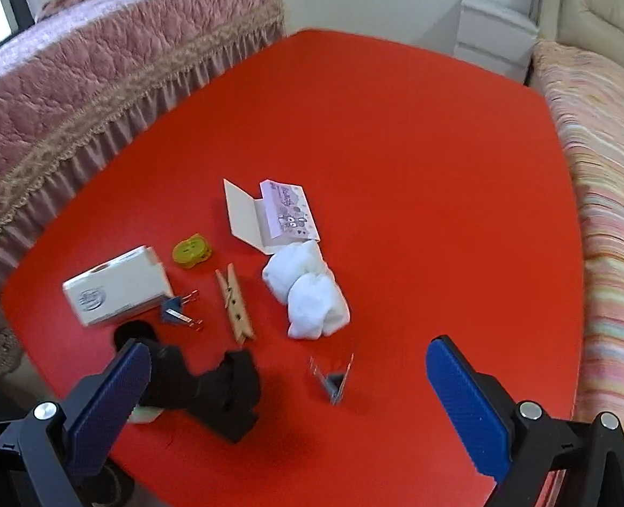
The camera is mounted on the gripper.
Is the yellow-green disc at (193,249) farther from the camera than point (45,24), or is it the other way around? -> Point (45,24).
depth from camera for point (364,160) -> About 32.7 centimeters.
what's the real distance point (216,337) to the yellow-green disc at (193,249) -> About 7.3 centimeters.
What's the distance from my viewpoint to point (373,211)? -> About 28.7 centimeters.
What is the direct line distance between point (195,414) and point (516,446)? -> About 16.2 centimeters.
the depth at point (106,7)? -> About 30.6 centimeters.
In this picture, how far from the camera is point (516,446)? -> About 6.0 centimeters.
Say the depth of point (195,414). -> About 16.4 centimeters.
